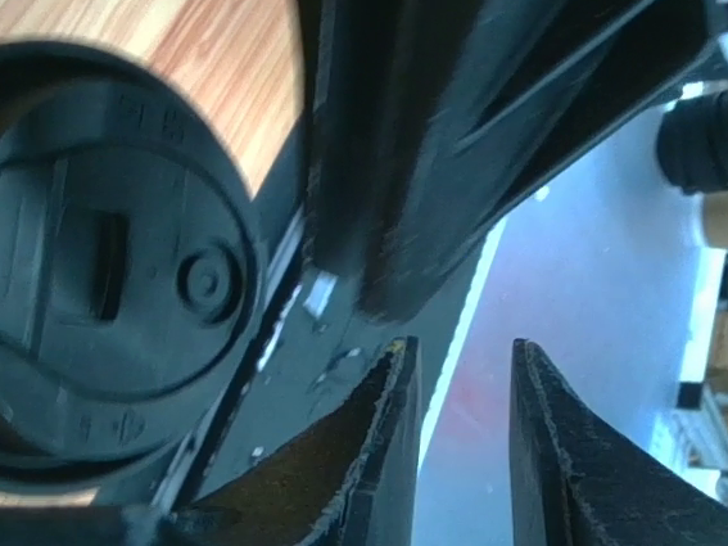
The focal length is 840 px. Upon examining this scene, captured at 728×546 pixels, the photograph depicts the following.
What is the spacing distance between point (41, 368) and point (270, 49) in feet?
0.752

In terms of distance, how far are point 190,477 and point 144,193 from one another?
0.620ft

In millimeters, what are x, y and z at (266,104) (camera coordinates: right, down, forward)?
(-39, -69, 349)

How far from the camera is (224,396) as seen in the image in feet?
1.128

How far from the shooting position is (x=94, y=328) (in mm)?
155

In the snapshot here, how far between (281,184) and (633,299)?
1.368 ft

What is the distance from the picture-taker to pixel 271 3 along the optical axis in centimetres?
35.0

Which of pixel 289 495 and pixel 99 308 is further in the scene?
pixel 99 308

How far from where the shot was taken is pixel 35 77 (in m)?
0.158

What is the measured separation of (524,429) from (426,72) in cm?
5.2

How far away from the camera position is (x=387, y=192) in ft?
0.443

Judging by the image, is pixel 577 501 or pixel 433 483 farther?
pixel 433 483

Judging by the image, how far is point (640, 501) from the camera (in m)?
0.076

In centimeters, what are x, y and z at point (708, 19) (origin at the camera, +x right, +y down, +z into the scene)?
(6.2, -4.6, 14.3)

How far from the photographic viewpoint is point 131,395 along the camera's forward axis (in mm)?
162

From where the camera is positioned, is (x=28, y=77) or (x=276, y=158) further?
(x=276, y=158)

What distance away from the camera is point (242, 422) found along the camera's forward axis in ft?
1.112

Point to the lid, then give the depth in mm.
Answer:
[31,267], 147 mm
